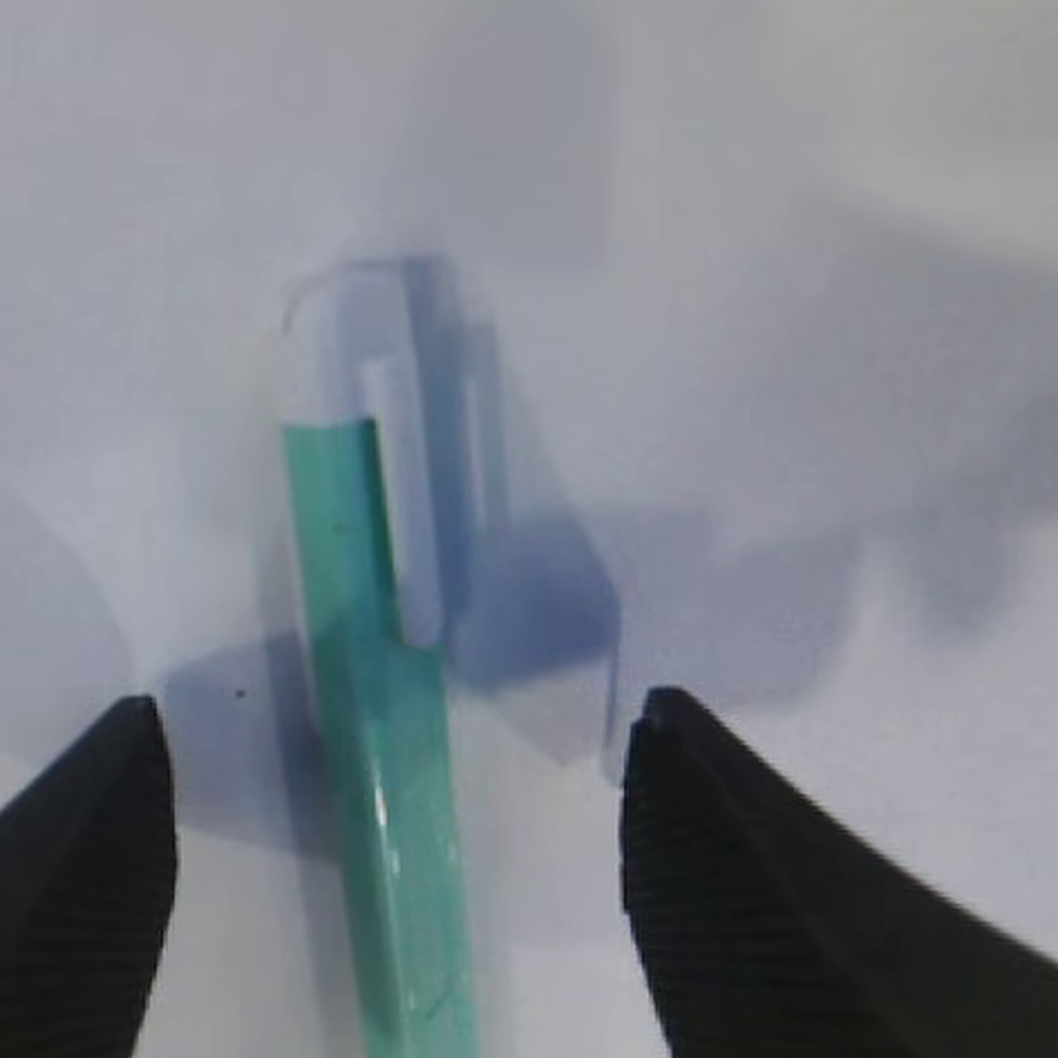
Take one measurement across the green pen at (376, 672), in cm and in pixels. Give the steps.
Real size ≈ 1.4 cm
Endpoints: (311, 680), (440, 666)
Size in pixels = √((440 − 311)² + (680 − 666)²) = 130 px
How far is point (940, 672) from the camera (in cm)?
12.7
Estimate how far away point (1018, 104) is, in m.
0.106
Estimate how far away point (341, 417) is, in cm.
10.1
